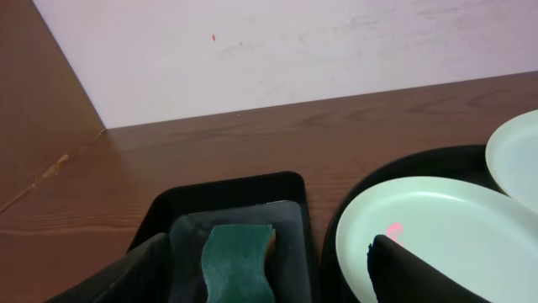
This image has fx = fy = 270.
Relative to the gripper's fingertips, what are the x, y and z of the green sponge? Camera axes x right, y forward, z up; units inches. (-1.2, 6.8, -2.2)
